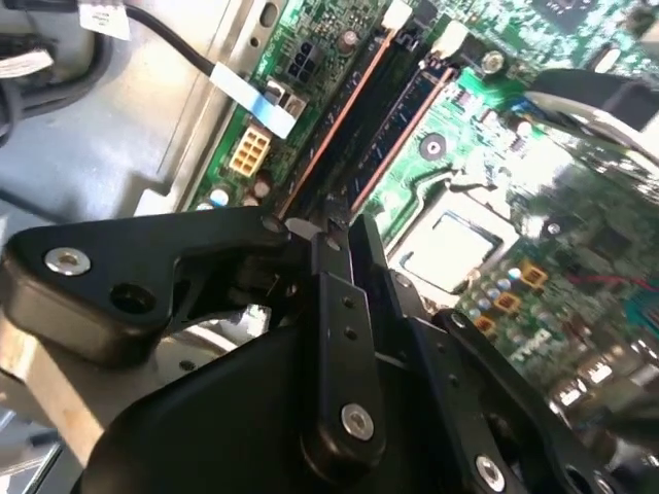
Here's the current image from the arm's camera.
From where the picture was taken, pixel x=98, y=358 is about 65 mm away.
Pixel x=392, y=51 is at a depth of 150 mm.
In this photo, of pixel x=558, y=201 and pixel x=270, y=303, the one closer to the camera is pixel x=270, y=303.
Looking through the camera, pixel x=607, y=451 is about 185 mm away.
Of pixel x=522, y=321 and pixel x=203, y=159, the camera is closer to pixel x=203, y=159.
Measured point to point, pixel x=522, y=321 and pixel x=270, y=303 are 171 mm apart.
